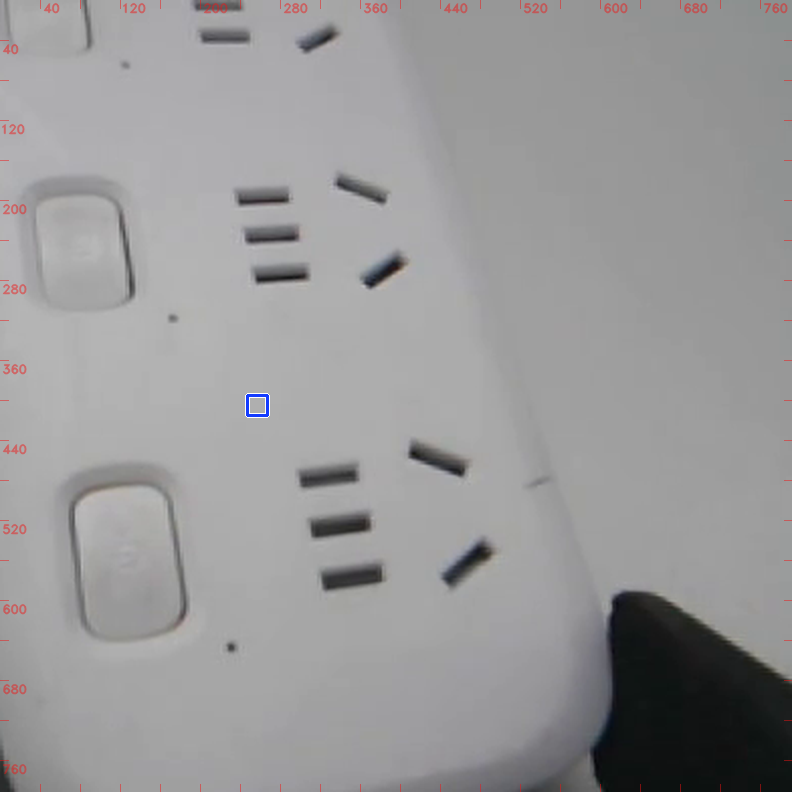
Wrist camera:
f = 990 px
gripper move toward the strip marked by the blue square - left 0.6cm; up 3.3cm; forward 1.4cm
